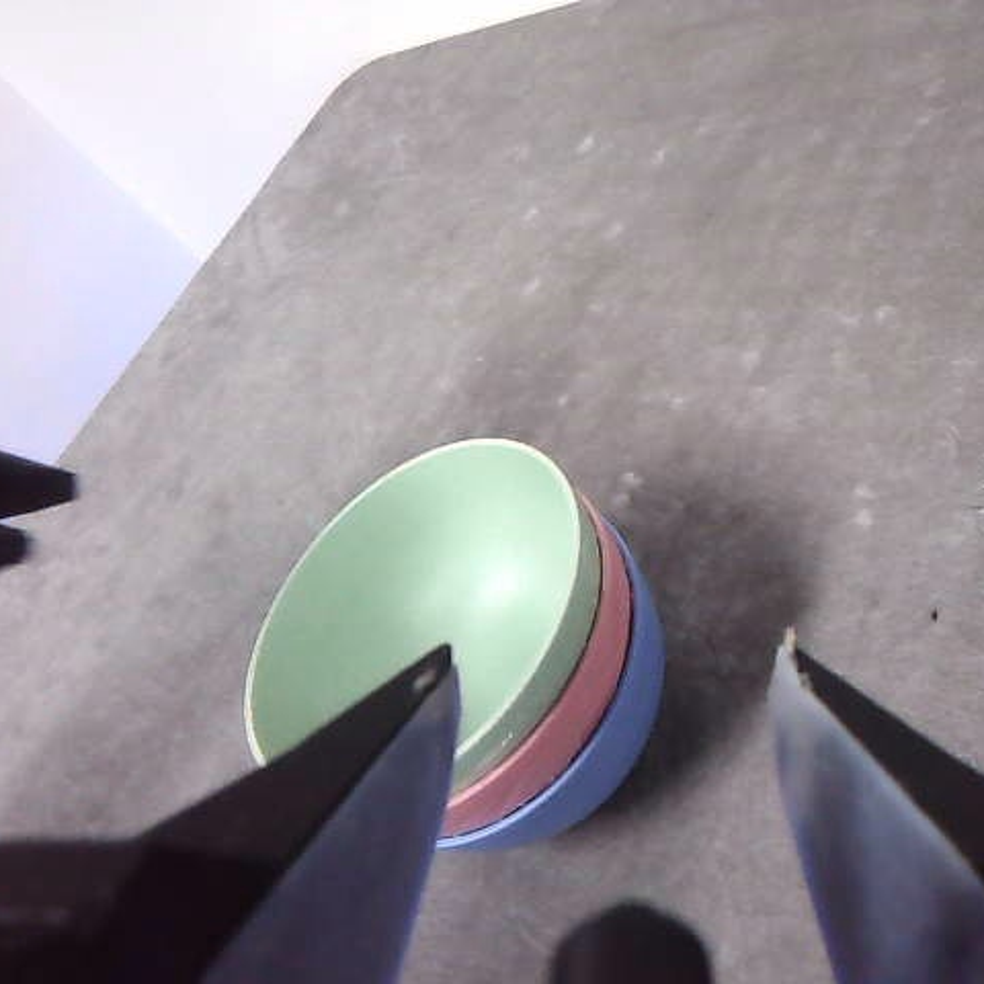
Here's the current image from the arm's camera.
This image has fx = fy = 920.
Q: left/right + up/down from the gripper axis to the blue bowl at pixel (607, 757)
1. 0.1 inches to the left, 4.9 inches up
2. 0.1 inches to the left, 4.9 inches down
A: 2
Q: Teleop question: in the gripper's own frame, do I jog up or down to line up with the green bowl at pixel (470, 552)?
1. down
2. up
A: 1
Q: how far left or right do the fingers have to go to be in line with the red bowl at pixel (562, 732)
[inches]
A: 0.7 inches to the left
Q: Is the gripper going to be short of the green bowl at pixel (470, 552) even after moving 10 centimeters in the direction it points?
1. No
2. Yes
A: 2
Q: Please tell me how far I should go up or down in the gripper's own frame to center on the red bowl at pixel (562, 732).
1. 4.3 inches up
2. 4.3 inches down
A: 2
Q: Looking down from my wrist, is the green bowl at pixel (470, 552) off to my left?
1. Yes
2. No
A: 1
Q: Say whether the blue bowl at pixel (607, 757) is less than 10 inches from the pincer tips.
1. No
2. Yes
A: 2
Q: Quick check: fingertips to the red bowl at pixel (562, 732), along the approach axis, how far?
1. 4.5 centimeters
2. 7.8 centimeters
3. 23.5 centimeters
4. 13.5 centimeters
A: 4
